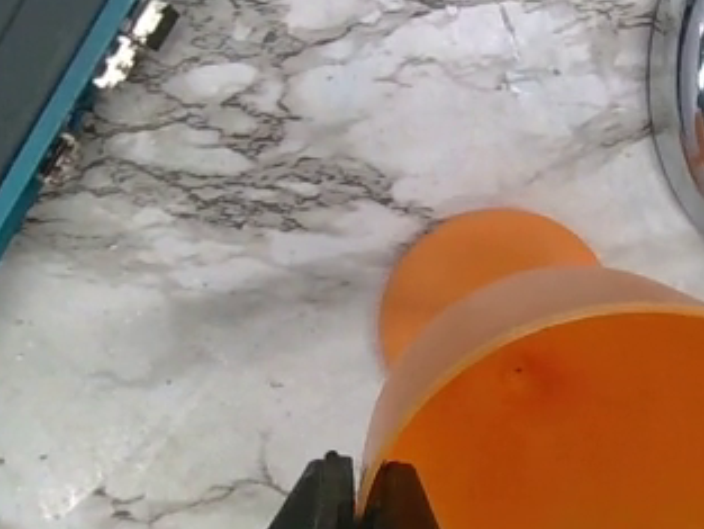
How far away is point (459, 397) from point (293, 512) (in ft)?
0.277

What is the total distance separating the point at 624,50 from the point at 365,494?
0.210m

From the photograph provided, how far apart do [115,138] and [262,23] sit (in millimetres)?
54

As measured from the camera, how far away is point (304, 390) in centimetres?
28.6

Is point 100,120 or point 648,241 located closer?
point 100,120

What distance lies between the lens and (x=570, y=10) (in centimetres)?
28.1

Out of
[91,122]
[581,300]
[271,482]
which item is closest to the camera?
[581,300]

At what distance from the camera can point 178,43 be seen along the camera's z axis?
0.878 feet

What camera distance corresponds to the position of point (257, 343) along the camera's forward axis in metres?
0.282

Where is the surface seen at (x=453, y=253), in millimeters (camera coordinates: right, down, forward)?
(32, -3, 279)

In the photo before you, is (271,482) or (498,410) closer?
(498,410)

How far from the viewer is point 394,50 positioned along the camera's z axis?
276 millimetres

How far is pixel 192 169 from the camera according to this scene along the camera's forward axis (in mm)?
273

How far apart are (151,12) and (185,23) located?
0.95 inches

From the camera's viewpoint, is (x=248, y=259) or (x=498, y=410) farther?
(x=248, y=259)

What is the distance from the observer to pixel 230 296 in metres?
0.279

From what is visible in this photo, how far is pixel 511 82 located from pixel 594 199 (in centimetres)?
4.7

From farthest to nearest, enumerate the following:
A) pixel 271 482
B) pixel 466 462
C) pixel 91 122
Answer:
1. pixel 271 482
2. pixel 91 122
3. pixel 466 462

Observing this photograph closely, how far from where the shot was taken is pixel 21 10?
221 millimetres

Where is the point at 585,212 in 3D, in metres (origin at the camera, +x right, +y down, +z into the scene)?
(0.077, -0.017, 0.290)

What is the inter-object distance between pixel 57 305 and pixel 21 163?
0.198 feet

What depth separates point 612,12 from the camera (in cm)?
28.3

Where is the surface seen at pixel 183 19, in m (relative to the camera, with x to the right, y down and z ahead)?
(-0.048, -0.070, 0.267)
